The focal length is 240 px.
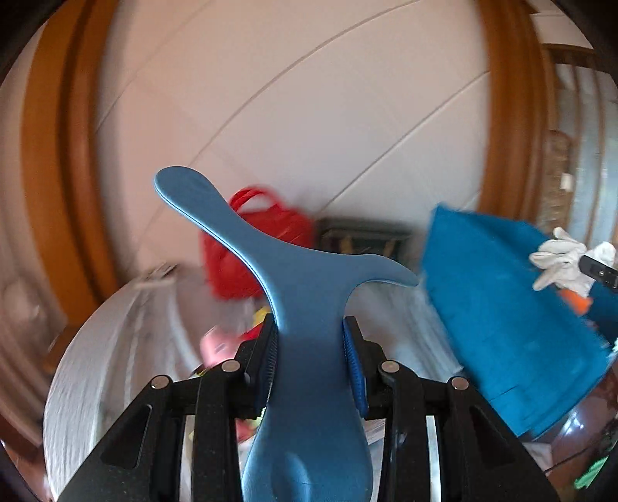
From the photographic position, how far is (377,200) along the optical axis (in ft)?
2.608

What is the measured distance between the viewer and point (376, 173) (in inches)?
29.45

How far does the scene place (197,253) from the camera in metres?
0.785

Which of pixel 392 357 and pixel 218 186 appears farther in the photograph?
pixel 218 186

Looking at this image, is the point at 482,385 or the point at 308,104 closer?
the point at 482,385

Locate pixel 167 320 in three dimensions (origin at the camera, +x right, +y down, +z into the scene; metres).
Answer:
(-0.384, 0.166, 0.554)

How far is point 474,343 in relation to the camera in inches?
14.12

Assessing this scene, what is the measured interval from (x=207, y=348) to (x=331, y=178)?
2.002 feet

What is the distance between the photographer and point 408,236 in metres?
0.696

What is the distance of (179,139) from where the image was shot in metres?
0.597

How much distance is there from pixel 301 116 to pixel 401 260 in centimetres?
55.5

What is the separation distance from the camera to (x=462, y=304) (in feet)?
1.364

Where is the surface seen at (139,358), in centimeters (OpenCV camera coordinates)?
(-40.1, 23.5, 42.8)

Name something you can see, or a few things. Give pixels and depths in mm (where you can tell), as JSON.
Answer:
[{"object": "blue boomerang", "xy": [297, 293]}, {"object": "worktop", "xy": [116, 348], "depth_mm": 437}]

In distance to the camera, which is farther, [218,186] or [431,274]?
[218,186]

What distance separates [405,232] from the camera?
0.728 m

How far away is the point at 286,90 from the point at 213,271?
0.572 m

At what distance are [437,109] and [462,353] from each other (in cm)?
80.8
